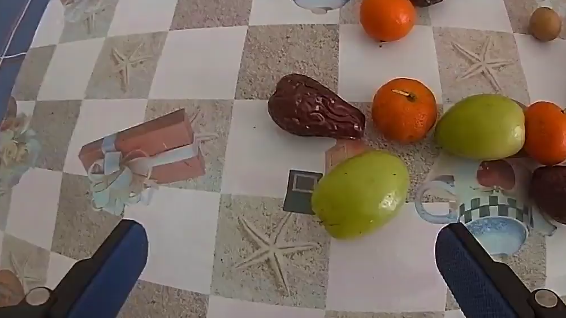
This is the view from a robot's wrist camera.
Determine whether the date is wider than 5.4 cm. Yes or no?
no
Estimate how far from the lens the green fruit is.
15.1 cm
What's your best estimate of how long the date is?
5.4 cm
